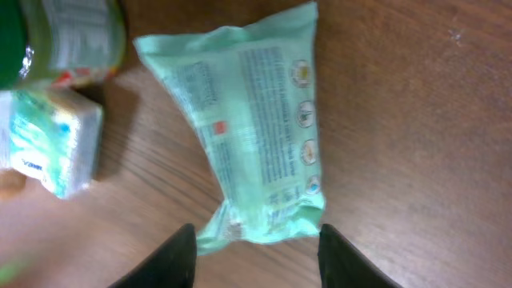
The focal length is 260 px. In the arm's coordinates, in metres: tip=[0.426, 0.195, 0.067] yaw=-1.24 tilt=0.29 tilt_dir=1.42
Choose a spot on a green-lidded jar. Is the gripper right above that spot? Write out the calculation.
Green-lidded jar: at (62, 35)
Going straight down, the gripper lands at: (270, 197)
Error right in the image ≈ -0.095 m
Error up in the image ≈ 0.074 m
Image right, in the arm's axes = (cos(yaw), sin(yaw)) = (cos(-1.24), sin(-1.24)) = (0.325, -0.946)
Image up, in the arm's axes = (-sin(yaw), cos(yaw)) = (0.946, 0.325)
Move = error right × image right + error up × image up = -0.095 × (0.325, -0.946) + 0.074 × (0.946, 0.325) = (0.039, 0.114) m
Target = tip + move = (0.426, 0.195) + (0.039, 0.114) = (0.465, 0.309) m
Length of the move = √(0.039² + 0.114²) = 0.120 m
Lined up (within 0.02 m)? 0.120 ≥ 0.02, so no
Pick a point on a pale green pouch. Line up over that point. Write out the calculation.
Pale green pouch: at (235, 71)
Going straight down, the gripper lands at: (270, 197)
Error right in the image ≈ -0.017 m
Error up in the image ≈ 0.059 m
Image right, in the arm's axes = (cos(yaw), sin(yaw)) = (cos(-1.24), sin(-1.24)) = (0.325, -0.946)
Image up, in the arm's axes = (-sin(yaw), cos(yaw)) = (0.946, 0.325)
Move = error right × image right + error up × image up = -0.017 × (0.325, -0.946) + 0.059 × (0.946, 0.325) = (0.050, 0.035) m
Target = tip + move = (0.426, 0.195) + (0.050, 0.035) = (0.476, 0.230) m
Length of the move = √(0.050² + 0.035²) = 0.061 m
Lined up before moving (within 0.02 m)? 0.061 ≥ 0.02, so no
